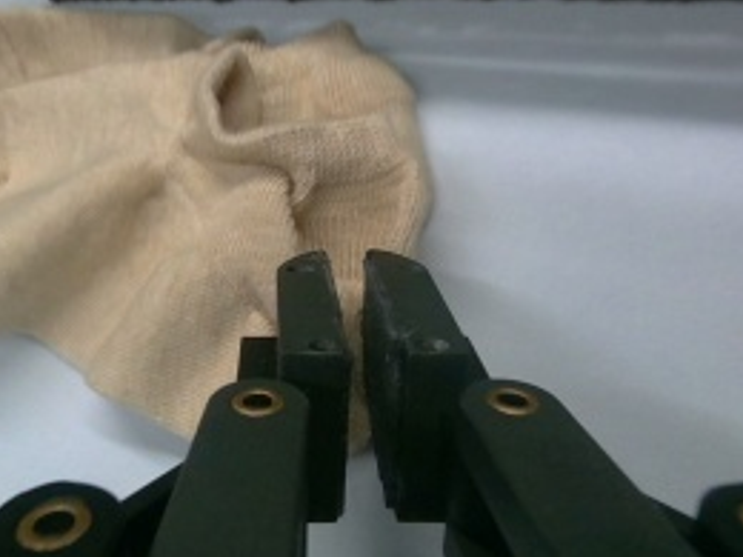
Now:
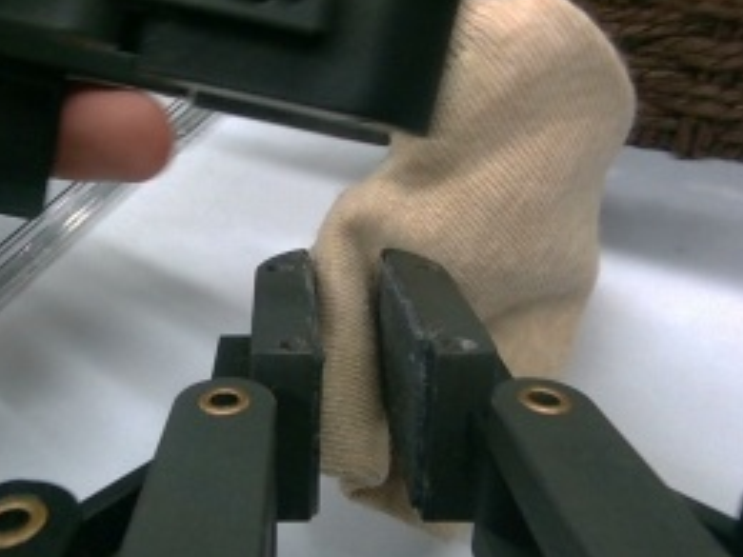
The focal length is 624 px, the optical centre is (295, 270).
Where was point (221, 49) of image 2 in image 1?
moved
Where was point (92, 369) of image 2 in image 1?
out of view
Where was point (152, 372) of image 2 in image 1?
out of view
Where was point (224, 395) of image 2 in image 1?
on the gripper
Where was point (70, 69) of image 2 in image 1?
out of view
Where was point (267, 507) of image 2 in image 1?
on the gripper
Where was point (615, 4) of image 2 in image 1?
out of view
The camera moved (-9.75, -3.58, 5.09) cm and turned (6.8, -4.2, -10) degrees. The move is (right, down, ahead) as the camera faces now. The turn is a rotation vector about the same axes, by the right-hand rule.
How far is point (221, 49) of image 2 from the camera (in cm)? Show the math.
In image 1: it moved, so can't triangulate
Estimated depth ≈ 7.2 cm
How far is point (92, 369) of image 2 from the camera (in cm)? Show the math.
In image 1: out of view, so can't triangulate
Estimated depth ≈ 15.7 cm
